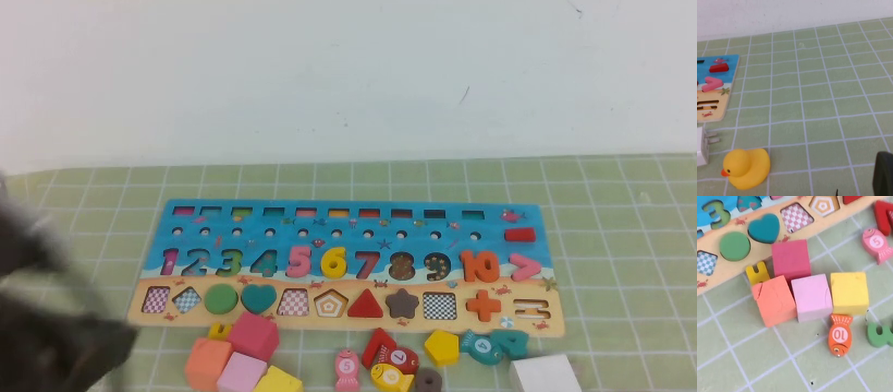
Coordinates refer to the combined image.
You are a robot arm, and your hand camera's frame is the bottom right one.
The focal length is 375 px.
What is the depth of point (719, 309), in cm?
41.2
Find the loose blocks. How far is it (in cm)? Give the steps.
Position in the image: (849, 293)
Edge pixels: (849, 272), (849, 314)
Apparent span = 314 - 272 = 42 px
Actual span ≈ 4.4 cm
Distance = focal length × actual span / apparent span = 375 × 4.4 / 42 = 39.3 cm
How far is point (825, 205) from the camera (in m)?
0.47
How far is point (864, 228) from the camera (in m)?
0.45
